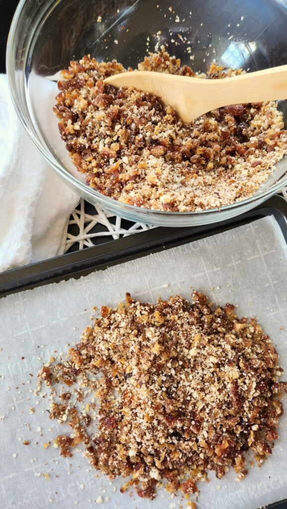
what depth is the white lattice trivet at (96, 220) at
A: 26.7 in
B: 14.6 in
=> A: 26.7 in
